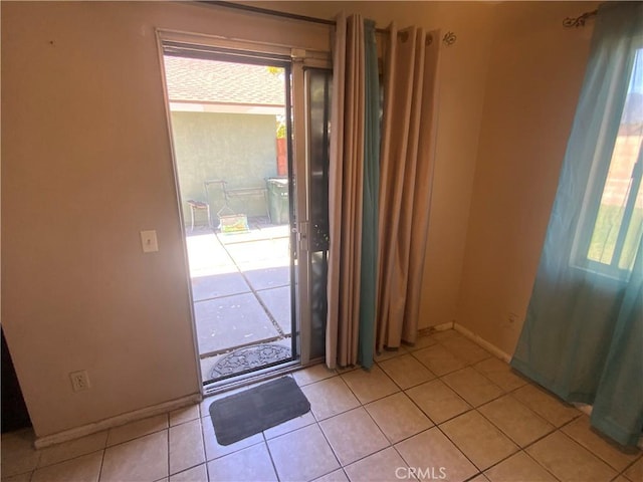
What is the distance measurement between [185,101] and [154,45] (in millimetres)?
3792

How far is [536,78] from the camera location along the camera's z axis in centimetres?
186

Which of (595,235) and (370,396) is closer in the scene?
(595,235)

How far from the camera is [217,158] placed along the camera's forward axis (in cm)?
680

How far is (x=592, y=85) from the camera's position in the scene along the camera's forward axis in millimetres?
1543

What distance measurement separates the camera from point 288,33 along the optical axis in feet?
5.18

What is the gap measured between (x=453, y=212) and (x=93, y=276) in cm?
232

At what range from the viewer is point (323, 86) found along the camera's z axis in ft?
5.71

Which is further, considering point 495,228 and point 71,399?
point 495,228

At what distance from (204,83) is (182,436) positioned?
4747 millimetres

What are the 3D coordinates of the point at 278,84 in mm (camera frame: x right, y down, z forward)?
(-631, -2307, 4535)

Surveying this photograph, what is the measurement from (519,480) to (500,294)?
1156 mm

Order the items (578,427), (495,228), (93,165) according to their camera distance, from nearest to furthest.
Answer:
1. (93,165)
2. (578,427)
3. (495,228)

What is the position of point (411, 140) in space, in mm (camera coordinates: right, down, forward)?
(558, -626, 1905)

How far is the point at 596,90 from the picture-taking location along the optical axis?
1534 millimetres

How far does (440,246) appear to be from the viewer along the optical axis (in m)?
2.39

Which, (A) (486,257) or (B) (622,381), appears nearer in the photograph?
(B) (622,381)

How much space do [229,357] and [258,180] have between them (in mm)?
5490

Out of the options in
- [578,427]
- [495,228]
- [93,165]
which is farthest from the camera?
[495,228]

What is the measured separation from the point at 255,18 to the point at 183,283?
1.40m

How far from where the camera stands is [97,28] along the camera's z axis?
49.7 inches

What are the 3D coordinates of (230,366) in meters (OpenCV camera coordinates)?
(-0.66, 0.90, 2.22)

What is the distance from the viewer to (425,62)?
1846 mm
